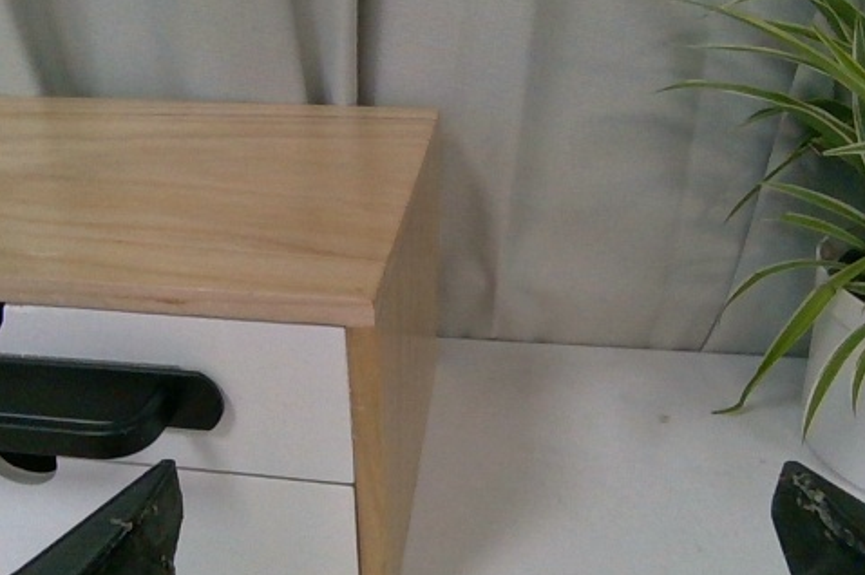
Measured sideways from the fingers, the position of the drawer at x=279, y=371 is 5.7 centimetres to the left.
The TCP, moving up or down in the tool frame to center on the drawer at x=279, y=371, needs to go 8.9 centimetres down.
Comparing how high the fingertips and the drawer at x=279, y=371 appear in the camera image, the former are lower.
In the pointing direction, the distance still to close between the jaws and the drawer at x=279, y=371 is 15.6 centimetres.
